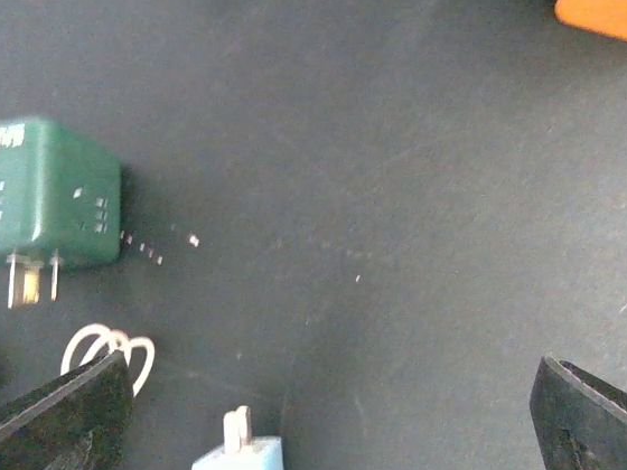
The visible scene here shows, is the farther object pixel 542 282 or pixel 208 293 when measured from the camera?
pixel 208 293

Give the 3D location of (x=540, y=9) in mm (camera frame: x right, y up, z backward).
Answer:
(111, 111, -209)

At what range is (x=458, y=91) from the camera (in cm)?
21.0

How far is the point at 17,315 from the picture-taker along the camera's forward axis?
238 millimetres

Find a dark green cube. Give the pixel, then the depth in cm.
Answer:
(44,191), 18.5 cm

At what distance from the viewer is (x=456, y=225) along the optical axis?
0.199 metres

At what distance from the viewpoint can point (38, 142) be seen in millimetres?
188

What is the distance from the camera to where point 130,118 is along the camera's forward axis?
0.247 m

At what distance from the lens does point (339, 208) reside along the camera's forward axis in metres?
0.212

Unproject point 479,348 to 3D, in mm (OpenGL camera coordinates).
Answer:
(72, -49, -187)

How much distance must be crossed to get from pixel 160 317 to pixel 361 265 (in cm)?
10.3

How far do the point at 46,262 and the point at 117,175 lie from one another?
55 mm

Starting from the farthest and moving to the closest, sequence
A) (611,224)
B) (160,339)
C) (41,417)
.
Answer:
(160,339) → (611,224) → (41,417)

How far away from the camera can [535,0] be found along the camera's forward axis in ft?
0.690

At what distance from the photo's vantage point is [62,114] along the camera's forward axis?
25.8 centimetres

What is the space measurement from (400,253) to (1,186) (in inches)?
6.79

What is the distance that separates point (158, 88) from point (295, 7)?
8.8 centimetres
